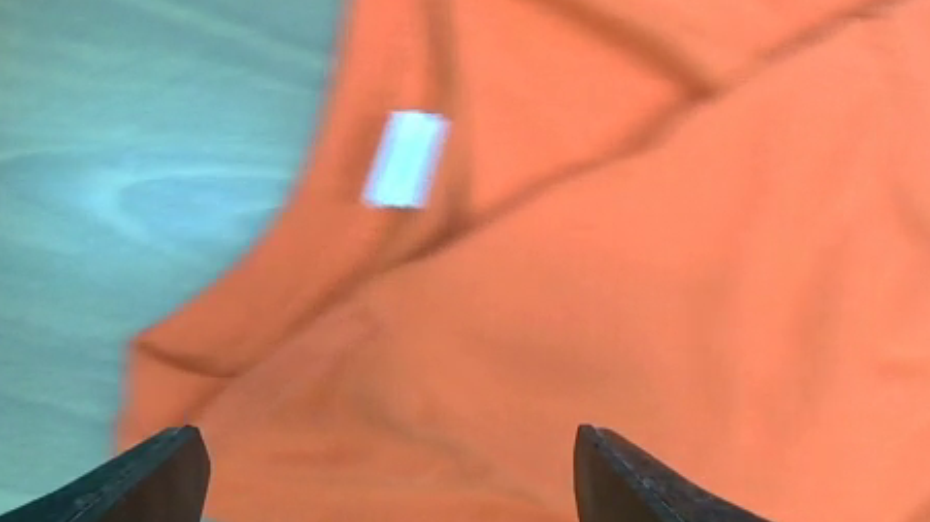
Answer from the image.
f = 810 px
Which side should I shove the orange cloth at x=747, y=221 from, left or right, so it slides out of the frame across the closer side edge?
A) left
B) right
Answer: A
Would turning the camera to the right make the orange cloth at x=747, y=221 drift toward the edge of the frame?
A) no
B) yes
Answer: A
